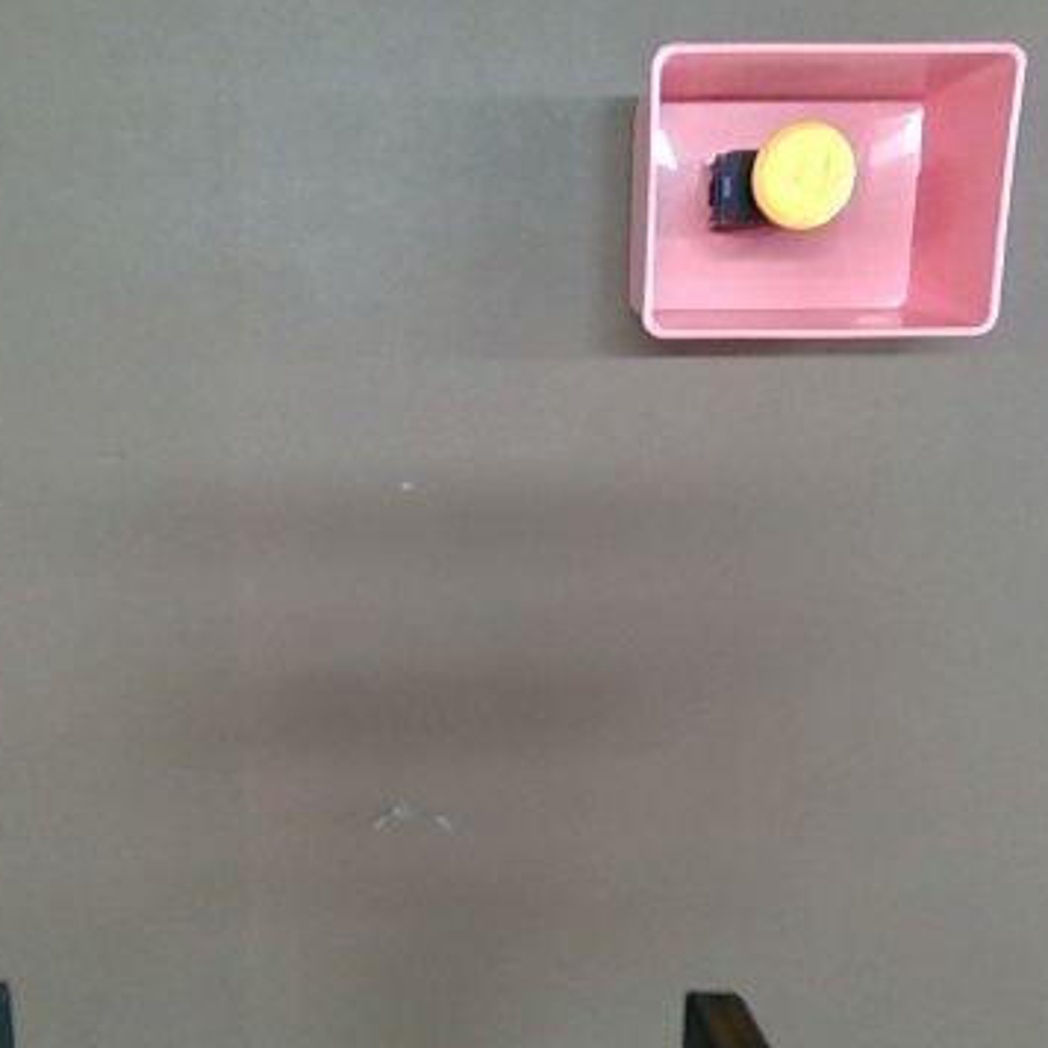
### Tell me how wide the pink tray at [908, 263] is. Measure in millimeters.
Close to 151 mm.

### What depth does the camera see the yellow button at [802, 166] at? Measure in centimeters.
Depth: 43.0 cm.

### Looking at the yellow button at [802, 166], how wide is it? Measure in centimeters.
4.0 cm

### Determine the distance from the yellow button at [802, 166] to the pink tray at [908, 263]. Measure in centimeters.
roughly 11.5 cm

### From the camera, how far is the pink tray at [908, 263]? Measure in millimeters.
About 516 mm.

